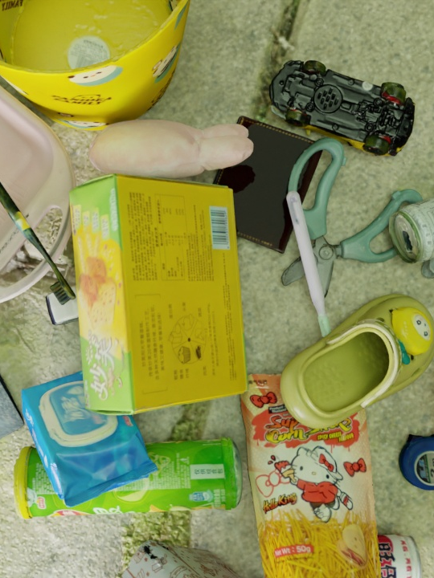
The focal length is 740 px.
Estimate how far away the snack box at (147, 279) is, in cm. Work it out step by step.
Endpoints: (141, 177), (141, 413)
True span ~ 22.4 cm
Span in pixels = 413 - 177 = 236 px
Depth = focal length * true span / span in pixels = 740 * 22.4 / 236 = 70.2 cm
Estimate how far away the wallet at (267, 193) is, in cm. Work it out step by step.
Endpoints: (282, 129), (240, 237)
True span ~ 12.1 cm
Span in pixels = sqrt((282 - 240)**2 + (237 - 129)**2) = 116 px
Depth = focal length * true span / span in pixels = 740 * 12.1 / 116 = 77.2 cm
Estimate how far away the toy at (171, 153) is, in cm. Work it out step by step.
Endpoints: (91, 144), (251, 154)
True span ~ 15.8 cm
Span in pixels = sqrt((251 - 91)**2 + (154 - 144)**2) = 160 px
Depth = focal length * true span / span in pixels = 740 * 15.8 / 160 = 73.1 cm
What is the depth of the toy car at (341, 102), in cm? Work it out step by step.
Endpoints: (271, 79), (412, 130)
True span ~ 15.4 cm
Span in pixels = sqrt((412 - 271)**2 + (130 - 79)**2) = 150 px
Depth = focal length * true span / span in pixels = 740 * 15.4 / 150 = 76.0 cm
